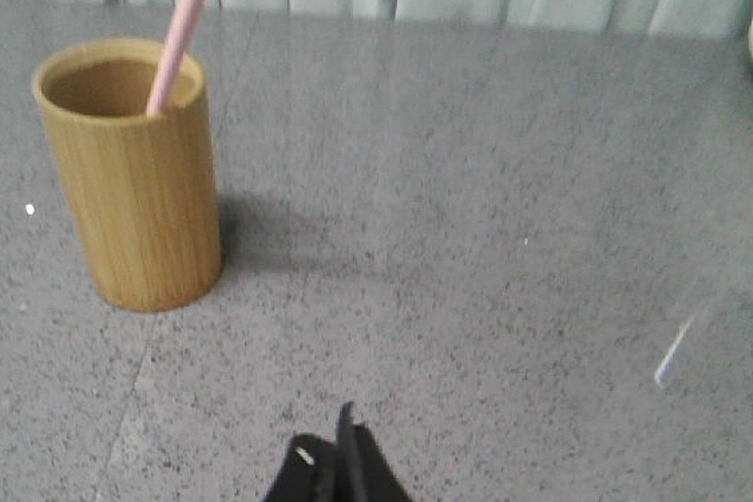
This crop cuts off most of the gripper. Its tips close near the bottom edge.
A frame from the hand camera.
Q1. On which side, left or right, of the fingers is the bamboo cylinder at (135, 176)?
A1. left

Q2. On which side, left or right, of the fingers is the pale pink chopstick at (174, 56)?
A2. left

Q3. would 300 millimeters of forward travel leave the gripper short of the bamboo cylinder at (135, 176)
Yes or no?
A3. no

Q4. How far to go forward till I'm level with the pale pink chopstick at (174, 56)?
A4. 19.5 centimeters

